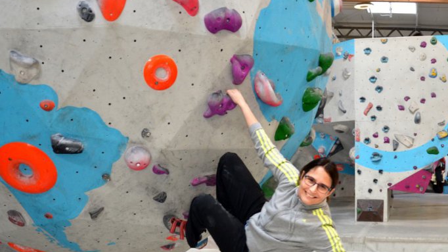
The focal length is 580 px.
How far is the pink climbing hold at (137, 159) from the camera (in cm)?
280.7
